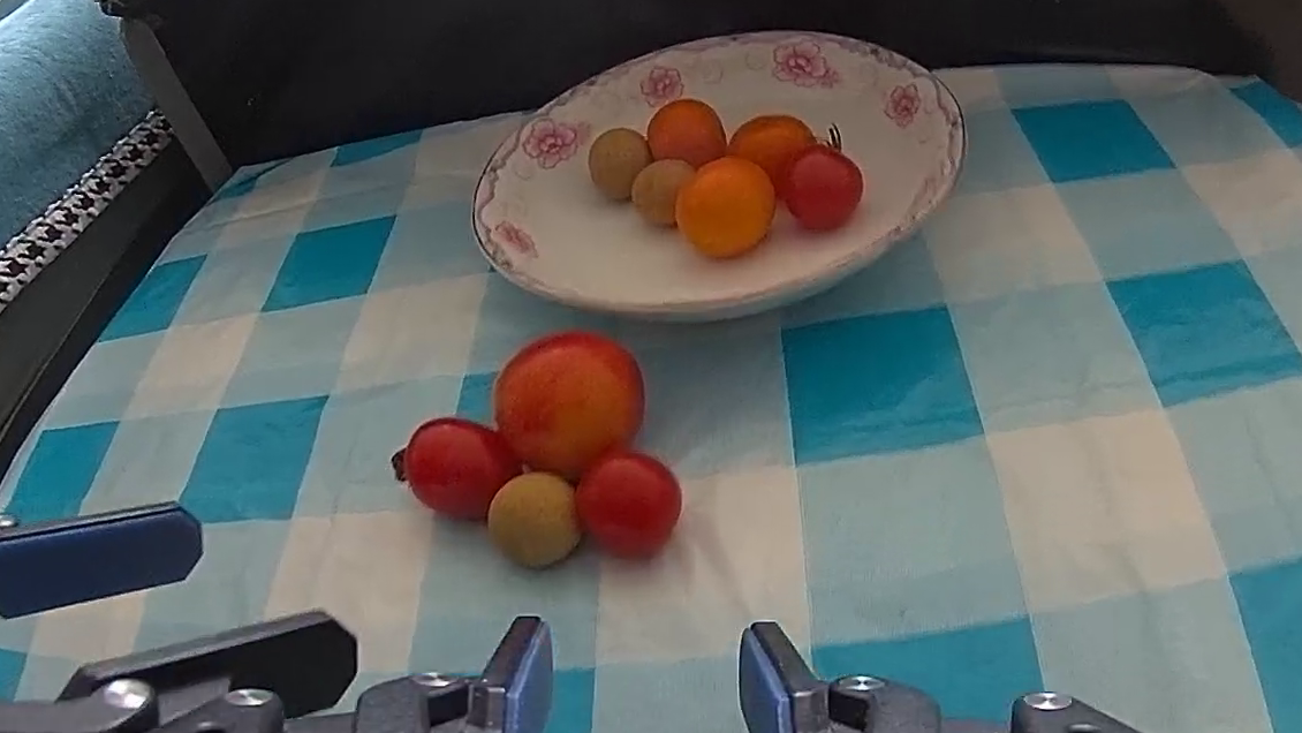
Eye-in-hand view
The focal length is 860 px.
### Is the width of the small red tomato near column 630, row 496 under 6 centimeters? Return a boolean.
true

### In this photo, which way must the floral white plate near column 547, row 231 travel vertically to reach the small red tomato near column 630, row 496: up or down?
down

